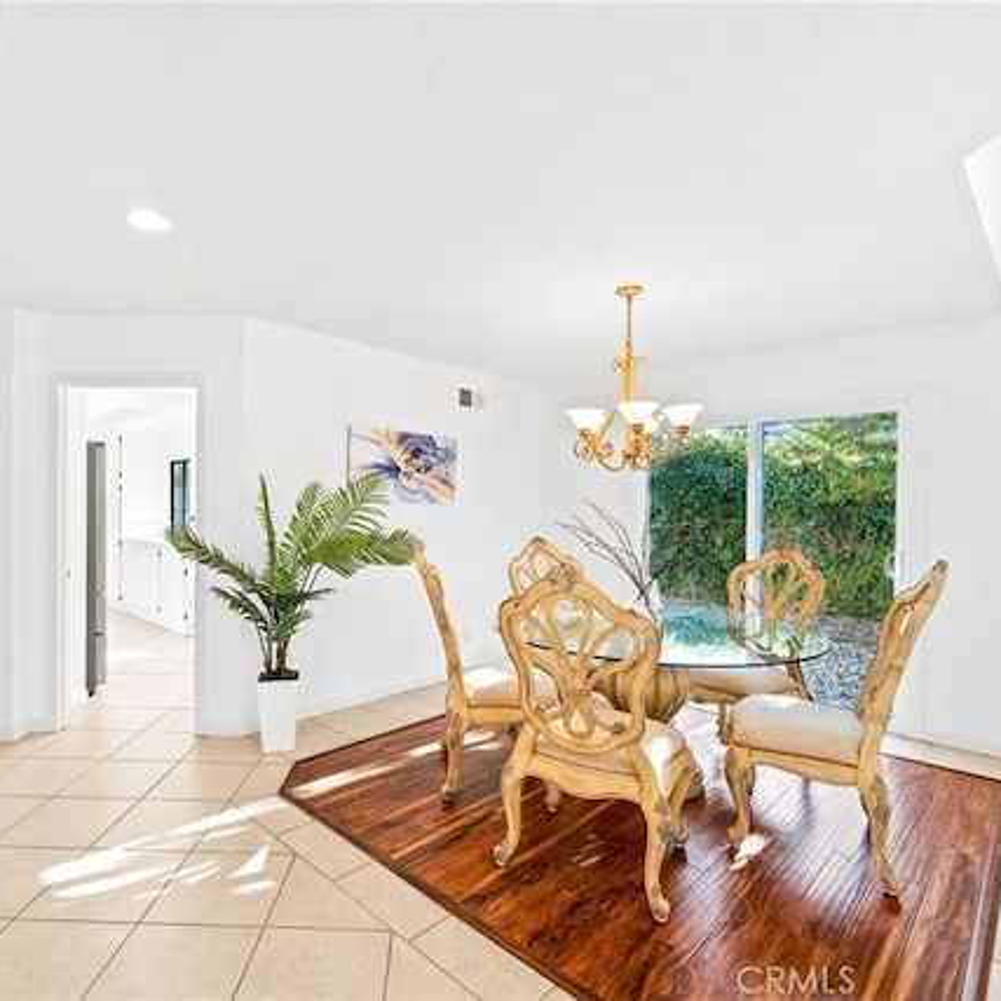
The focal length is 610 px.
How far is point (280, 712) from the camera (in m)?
3.184
